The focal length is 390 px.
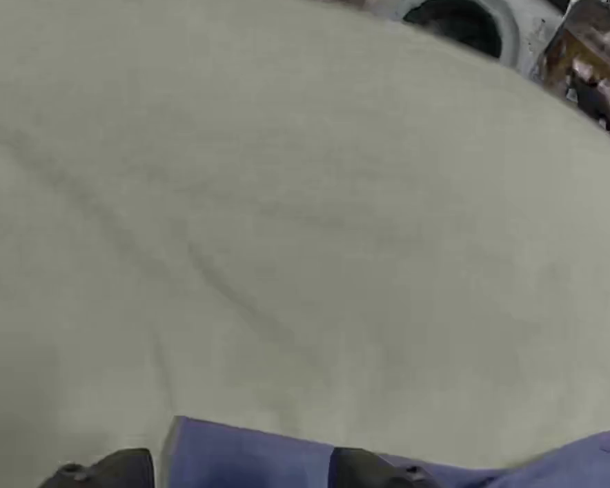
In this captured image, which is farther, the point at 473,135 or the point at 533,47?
the point at 533,47

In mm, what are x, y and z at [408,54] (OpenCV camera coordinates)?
(165, -288, 554)

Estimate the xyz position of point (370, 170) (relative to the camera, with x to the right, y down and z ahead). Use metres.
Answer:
(0.052, -0.057, 0.304)

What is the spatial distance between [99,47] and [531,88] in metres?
0.893

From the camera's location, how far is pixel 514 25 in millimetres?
975

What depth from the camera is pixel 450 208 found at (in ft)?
1.028

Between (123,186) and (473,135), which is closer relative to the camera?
(123,186)

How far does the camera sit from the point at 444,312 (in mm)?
240

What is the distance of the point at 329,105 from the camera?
35.1 cm

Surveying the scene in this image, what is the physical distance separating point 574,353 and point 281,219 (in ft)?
0.857

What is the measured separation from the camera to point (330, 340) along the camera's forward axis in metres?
0.198

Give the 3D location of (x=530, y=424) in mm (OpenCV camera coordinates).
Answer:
(155, 113, 219)

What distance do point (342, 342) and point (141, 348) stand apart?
0.101 meters

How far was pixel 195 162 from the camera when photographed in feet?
0.795

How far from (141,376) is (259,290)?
2.93 inches

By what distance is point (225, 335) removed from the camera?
180 mm

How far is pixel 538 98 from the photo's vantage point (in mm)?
748

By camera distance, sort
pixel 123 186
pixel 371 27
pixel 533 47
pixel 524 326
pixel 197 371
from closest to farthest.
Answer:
1. pixel 197 371
2. pixel 123 186
3. pixel 524 326
4. pixel 371 27
5. pixel 533 47

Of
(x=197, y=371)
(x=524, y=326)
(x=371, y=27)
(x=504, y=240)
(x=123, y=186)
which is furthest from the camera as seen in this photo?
(x=371, y=27)

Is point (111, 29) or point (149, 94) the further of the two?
point (111, 29)

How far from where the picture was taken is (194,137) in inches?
10.16

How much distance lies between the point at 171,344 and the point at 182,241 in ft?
0.194

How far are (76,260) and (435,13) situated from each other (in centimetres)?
117.2
